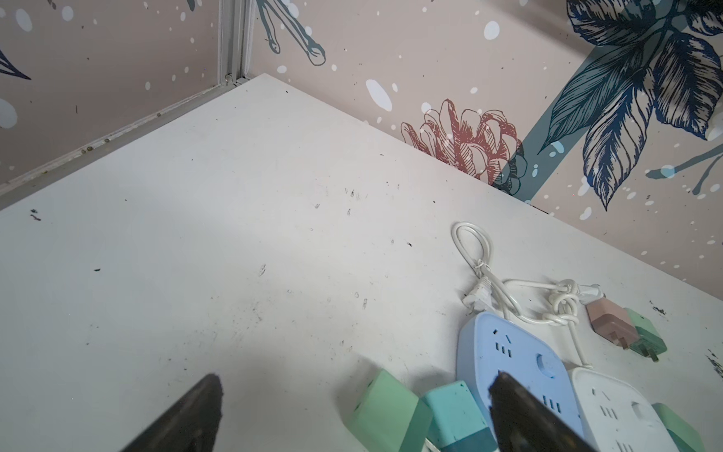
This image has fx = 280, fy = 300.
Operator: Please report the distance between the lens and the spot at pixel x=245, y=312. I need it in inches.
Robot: 9
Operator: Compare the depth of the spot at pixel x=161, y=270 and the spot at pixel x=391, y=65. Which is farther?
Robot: spot at pixel x=391, y=65
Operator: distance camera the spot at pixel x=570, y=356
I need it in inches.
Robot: 13
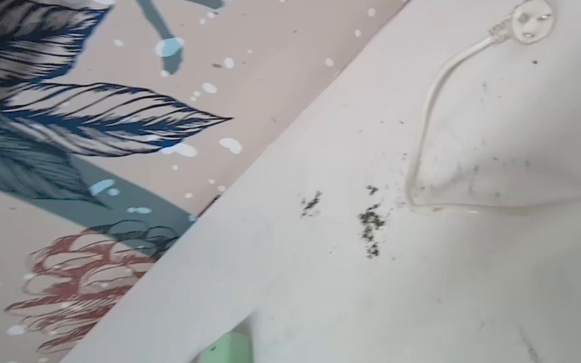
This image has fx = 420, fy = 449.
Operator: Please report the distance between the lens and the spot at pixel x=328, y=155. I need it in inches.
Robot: 18
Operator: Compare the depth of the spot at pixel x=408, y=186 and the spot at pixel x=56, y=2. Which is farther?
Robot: spot at pixel x=56, y=2
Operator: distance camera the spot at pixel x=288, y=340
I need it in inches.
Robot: 15
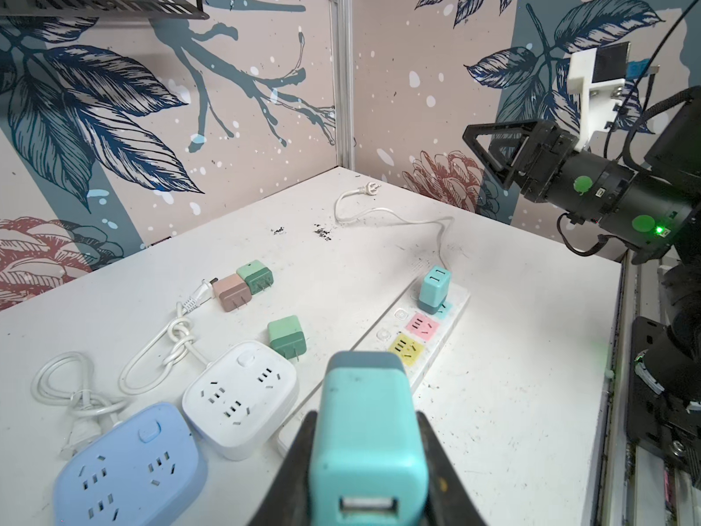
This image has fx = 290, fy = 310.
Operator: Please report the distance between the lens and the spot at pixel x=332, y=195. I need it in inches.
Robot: 29
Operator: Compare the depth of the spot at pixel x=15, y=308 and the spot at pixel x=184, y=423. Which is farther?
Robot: spot at pixel x=15, y=308
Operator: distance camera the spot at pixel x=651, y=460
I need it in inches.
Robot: 11
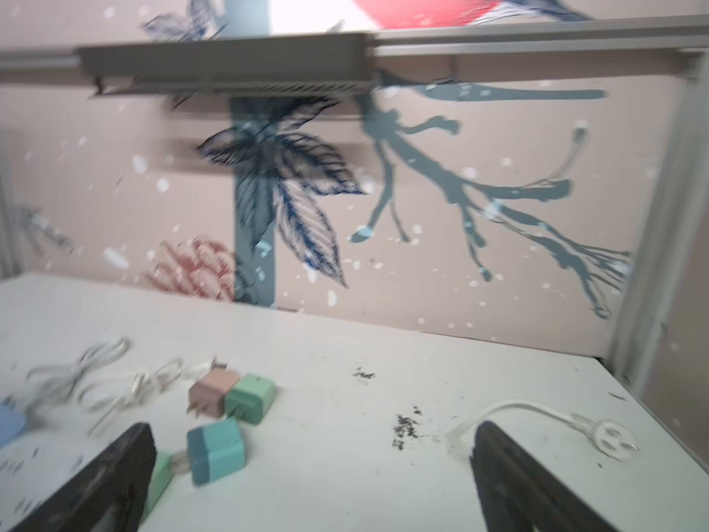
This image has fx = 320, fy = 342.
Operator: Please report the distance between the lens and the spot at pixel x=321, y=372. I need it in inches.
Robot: 17
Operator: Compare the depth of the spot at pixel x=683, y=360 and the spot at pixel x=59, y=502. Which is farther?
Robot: spot at pixel x=683, y=360
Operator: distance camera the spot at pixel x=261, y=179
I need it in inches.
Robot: 23
